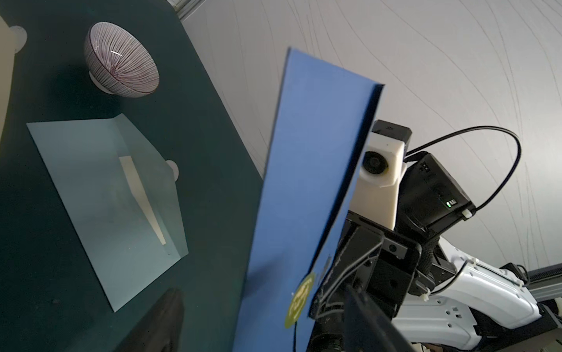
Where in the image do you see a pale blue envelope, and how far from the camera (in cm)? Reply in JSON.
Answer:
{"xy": [106, 189], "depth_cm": 32.3}

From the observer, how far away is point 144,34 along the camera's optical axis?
52.9 cm

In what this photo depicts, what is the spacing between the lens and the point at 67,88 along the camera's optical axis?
33.3 cm

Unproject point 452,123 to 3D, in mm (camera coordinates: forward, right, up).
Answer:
(642, 405, 121)

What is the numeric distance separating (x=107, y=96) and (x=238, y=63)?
1.512 feet

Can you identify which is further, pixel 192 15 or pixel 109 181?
pixel 192 15

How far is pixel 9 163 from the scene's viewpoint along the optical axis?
24.3cm

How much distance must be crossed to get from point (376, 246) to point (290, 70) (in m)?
0.185

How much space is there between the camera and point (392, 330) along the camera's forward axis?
79 mm

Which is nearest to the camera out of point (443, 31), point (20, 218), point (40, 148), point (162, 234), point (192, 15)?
point (20, 218)

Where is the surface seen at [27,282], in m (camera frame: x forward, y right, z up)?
(0.240, -0.238, -0.093)

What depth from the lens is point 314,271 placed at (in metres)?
0.133

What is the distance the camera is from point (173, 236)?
1.283 feet

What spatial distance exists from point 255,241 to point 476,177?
71.1cm

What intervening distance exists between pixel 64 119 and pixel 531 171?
2.774 feet

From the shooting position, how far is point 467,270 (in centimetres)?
37.5

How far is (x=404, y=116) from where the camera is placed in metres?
0.678

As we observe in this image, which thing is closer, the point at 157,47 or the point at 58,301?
the point at 58,301
